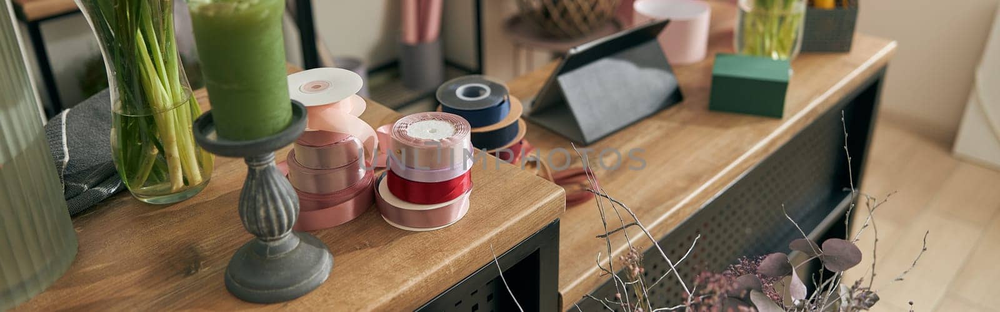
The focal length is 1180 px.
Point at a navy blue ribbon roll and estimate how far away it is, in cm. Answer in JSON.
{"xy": [475, 100], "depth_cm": 114.5}
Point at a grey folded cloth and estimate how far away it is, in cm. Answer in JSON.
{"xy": [84, 152], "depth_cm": 106.6}
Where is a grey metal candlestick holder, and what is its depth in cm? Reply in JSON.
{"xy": [269, 219], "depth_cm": 87.4}
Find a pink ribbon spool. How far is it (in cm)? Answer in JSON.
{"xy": [333, 103], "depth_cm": 93.5}
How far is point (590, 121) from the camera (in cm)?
137.2
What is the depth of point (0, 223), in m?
0.872
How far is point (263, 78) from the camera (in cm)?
81.1
